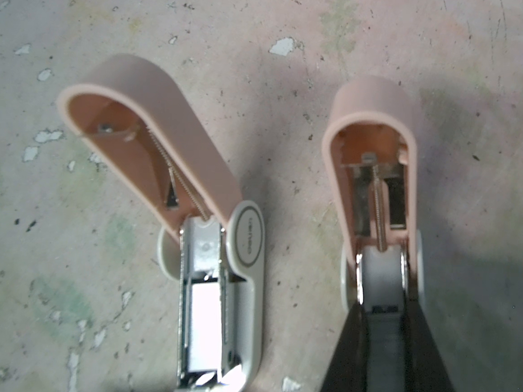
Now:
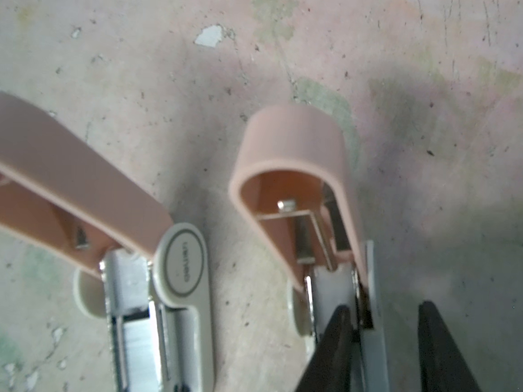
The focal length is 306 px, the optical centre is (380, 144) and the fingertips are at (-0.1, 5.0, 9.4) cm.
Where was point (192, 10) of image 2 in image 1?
[270, 25]
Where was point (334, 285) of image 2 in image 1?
[383, 264]
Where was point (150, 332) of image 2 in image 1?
[213, 296]
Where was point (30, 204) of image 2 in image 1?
[140, 162]
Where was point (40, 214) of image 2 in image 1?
[145, 172]
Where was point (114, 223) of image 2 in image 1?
[205, 183]
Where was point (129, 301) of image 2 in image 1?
[198, 266]
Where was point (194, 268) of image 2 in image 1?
[255, 243]
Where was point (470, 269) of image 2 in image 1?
[514, 272]
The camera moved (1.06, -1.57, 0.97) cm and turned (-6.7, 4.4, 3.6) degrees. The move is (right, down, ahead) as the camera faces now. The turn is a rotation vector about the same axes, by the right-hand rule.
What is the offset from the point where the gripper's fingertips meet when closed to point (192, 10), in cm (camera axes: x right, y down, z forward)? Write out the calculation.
Same point in image 1: (270, 25)
Lens distortion: small
Without the rotation = (270, 25) rotated by (6.7, -4.4, -3.6) degrees = (226, -15)
Shift in x = 226 - 192 = 34 px
Pixels from centre = 226 - 380 = -154 px
Depth = (focal length × move right - pixels from centre × move ahead) / shift = (306 × 1.06 - (-154) × 0.97) / 34 = (324.36 - (-149.38)) / 34 = 473.74 / 34 = 13.9 cm
Right of the camera ≈ -8.6 cm
Down from the camera ≈ -5.8 cm
From the fingertips = (right, down, depth) - fingertips = (-8.6, -5.8, 13.9) - (-0.1, 5.0, 9.4) = (-8.5, -10.8, 4.5) cm
Is that point where the fingertips would close? no
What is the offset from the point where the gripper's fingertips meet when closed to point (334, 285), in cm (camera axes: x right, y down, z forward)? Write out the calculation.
Same point in image 1: (383, 264)
Lens distortion: small
Without the rotation = (383, 264) rotated by (6.7, -4.4, -3.6) degrees = (366, 225)
Shift in y = 225 - 285 = -60 px
Pixels from centre = 225 - 144 = 81 px
Depth = (focal length × move down - pixels from centre × move ahead) / shift = (306 × (-1.57) - 81 × 0.97) / (-60) = (-480.42 - 78.57) / (-60) = -558.99 / (-60) = 9.3 cm
Right of the camera ≈ -1.4 cm
Down from the camera ≈ 4.0 cm
From the fingertips = (right, down, depth) - fingertips = (-1.4, 4.0, 9.3) - (-0.1, 5.0, 9.4) = (-1.3, -1.0, -0.1) cm
Is that point where the fingertips would close? yes
